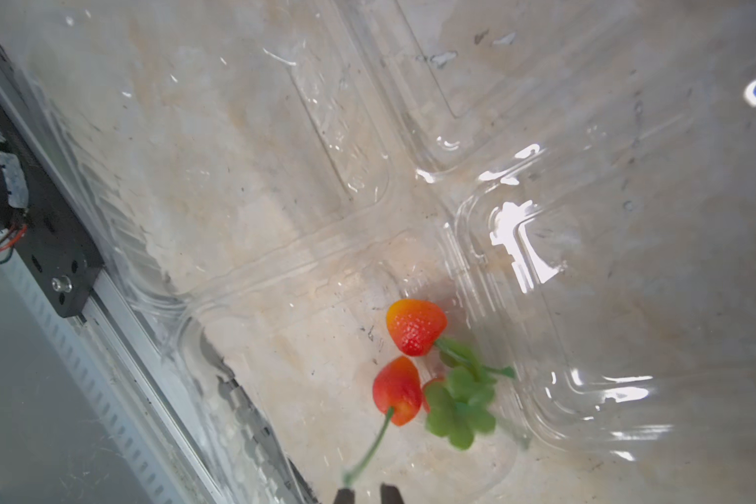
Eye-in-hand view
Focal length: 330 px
the strawberry at (x=416, y=319) width across	0.022 m
